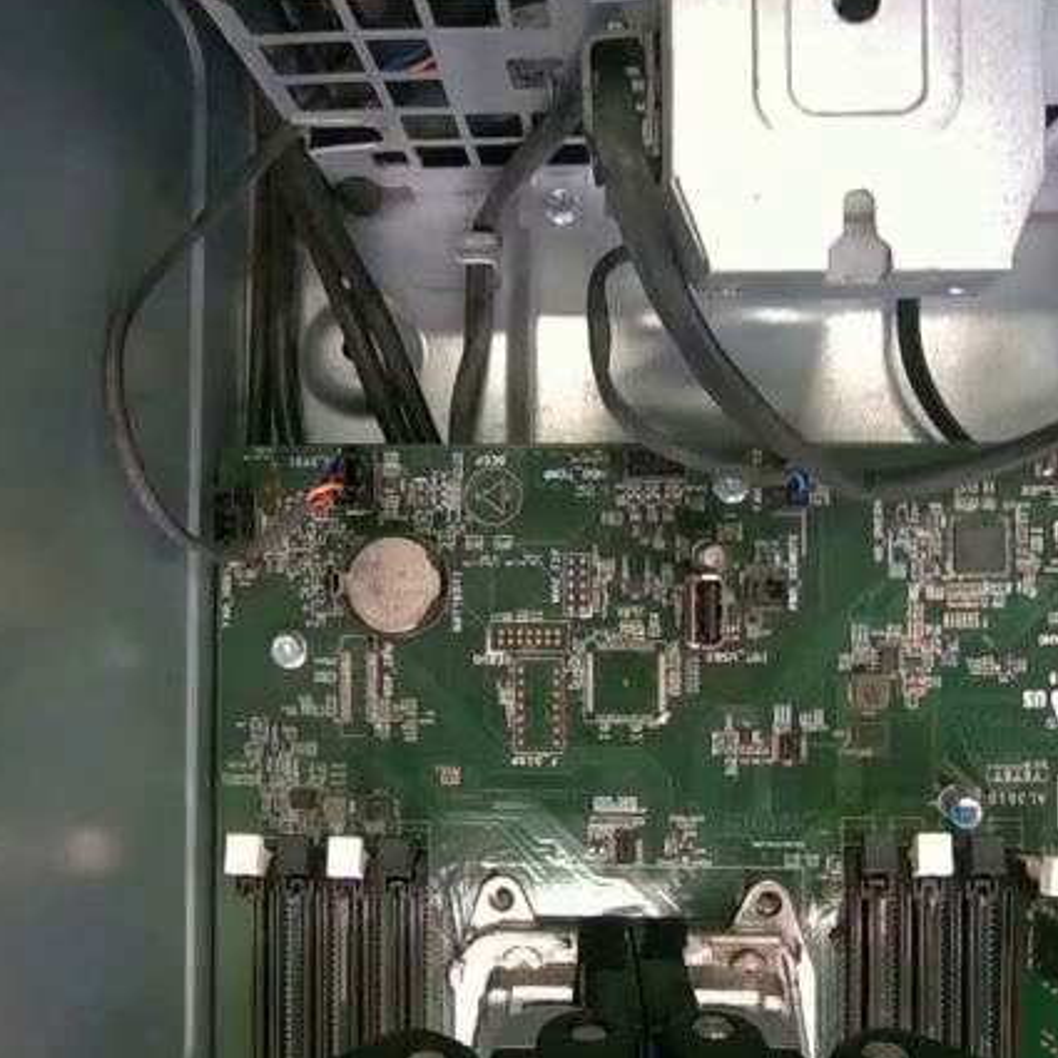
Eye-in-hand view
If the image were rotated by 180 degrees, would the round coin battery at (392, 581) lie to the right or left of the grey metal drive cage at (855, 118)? Right
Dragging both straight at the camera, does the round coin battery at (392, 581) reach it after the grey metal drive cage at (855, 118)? Yes
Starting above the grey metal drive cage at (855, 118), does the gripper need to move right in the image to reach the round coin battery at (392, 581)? No
